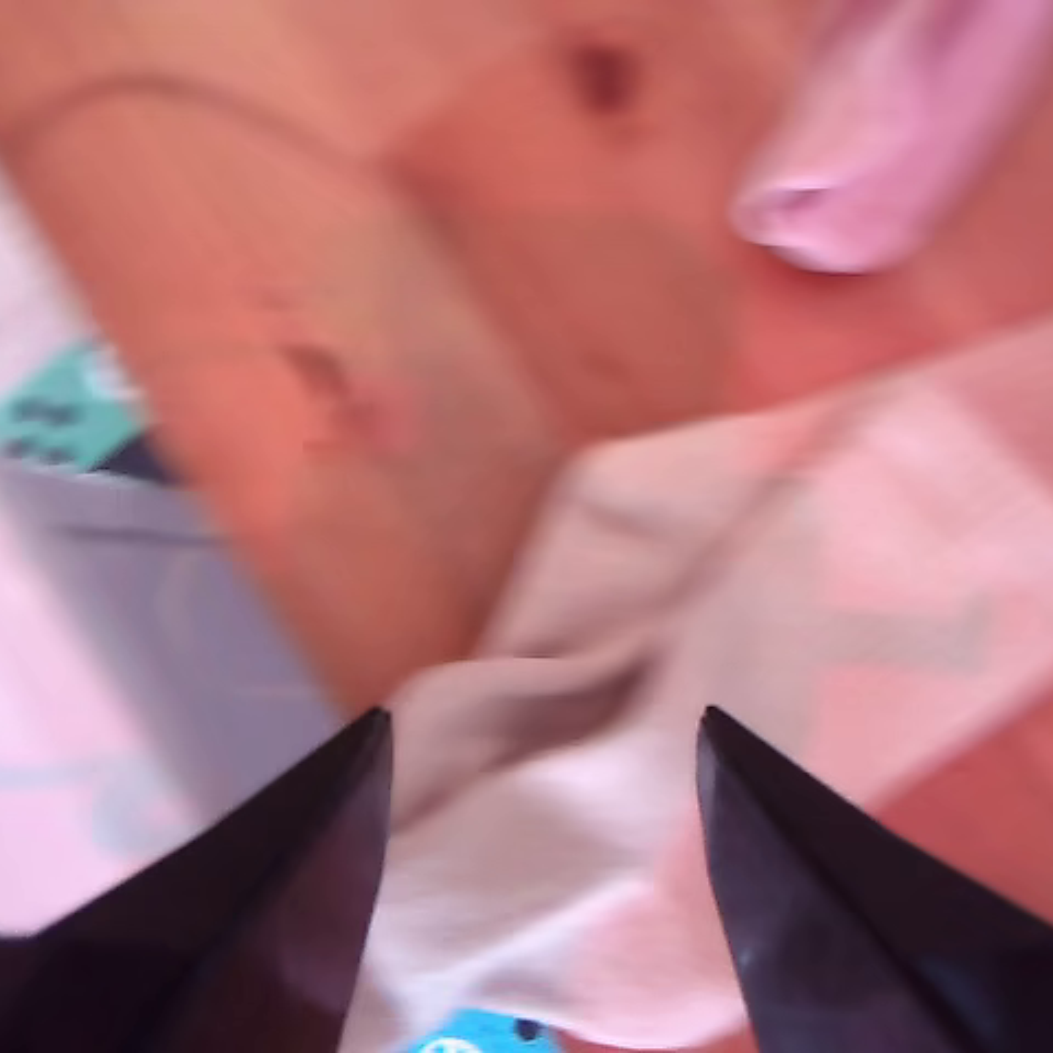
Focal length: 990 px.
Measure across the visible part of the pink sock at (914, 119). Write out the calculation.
Physical size: about 4.5 cm
Edges: (814, 62), (983, 159)
Size in pixels = sqrt((983 - 814)^2 + (159 - 62)^2) = 195 px
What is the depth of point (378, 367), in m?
0.253
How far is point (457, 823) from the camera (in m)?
0.206
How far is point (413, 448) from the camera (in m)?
0.252
